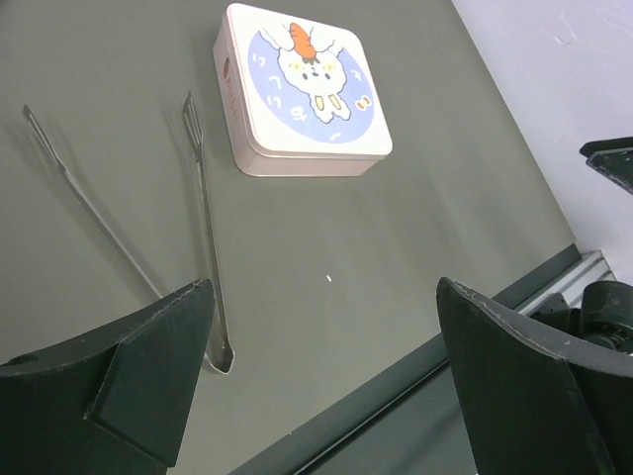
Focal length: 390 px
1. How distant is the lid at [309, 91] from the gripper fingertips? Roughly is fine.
13 in.
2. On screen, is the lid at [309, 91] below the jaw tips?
No.
